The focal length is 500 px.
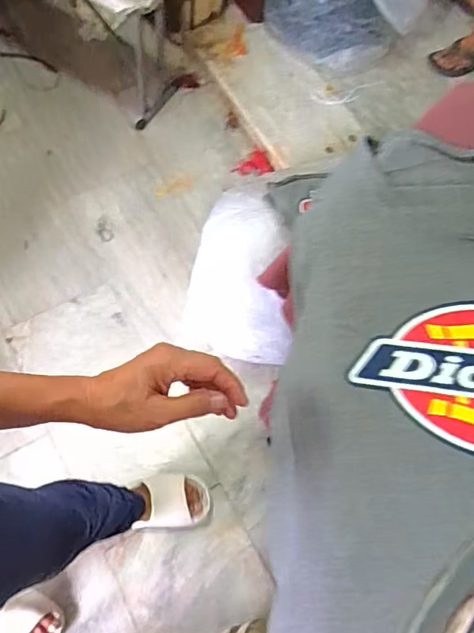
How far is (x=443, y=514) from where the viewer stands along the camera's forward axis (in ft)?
1.278

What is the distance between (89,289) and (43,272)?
0.466 ft

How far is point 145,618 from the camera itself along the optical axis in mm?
1058

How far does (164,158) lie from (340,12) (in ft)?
2.217

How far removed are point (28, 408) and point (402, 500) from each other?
29.8 cm

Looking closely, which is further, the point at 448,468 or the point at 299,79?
the point at 299,79

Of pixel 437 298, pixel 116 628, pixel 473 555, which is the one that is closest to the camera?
pixel 473 555

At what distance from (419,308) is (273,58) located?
55.30 inches

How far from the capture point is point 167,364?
0.402 metres

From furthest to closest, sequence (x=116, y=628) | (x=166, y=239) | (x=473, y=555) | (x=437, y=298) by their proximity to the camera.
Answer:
(x=166, y=239)
(x=116, y=628)
(x=437, y=298)
(x=473, y=555)

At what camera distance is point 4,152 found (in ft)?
4.788

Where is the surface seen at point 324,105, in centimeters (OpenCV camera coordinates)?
(26.8, -66.8, 163.4)

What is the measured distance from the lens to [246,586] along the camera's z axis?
1078mm

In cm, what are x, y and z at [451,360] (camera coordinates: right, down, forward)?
(18.0, 3.7, 44.4)

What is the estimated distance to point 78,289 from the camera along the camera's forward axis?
1.323 metres

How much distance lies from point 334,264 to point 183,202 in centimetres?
105.7

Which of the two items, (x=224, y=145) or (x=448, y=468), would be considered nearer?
(x=448, y=468)

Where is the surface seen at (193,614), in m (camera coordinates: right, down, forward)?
(-0.097, 0.635, 1.061)

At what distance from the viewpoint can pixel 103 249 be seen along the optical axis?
4.524 feet

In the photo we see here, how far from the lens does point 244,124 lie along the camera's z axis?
155.3cm

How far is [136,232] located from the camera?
1.431 metres

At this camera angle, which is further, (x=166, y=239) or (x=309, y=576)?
(x=166, y=239)

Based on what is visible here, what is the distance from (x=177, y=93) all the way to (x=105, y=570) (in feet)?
4.486
